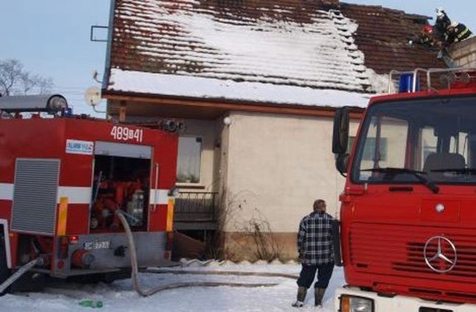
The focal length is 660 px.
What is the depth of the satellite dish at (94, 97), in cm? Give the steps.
Edge pixels: (93, 86), (93, 106)
Physical span ≈ 33.8 cm
Apparent span = 106 - 86 = 20 px
Depth = focal length × physical span / apparent span = 660 × 33.8 / 20 = 1115.4 cm
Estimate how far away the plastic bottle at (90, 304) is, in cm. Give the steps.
Edge pixels: (78, 302), (103, 305)
Physical span ≈ 33.6 cm
Apparent span = √((103 - 78)² + (305 - 302)²) = 25 px
Depth = focal length × physical span / apparent span = 660 × 33.6 / 25 = 887.0 cm
